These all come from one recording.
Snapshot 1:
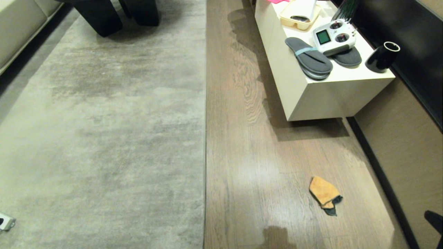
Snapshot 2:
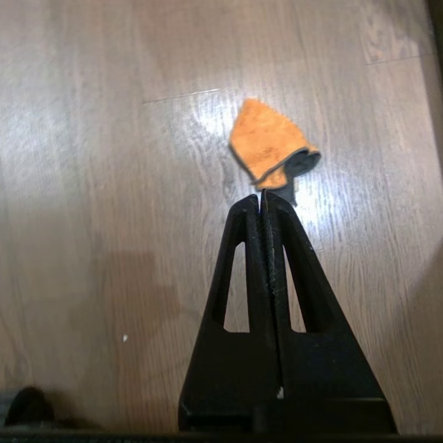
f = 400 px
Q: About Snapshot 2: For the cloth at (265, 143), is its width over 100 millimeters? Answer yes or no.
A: yes
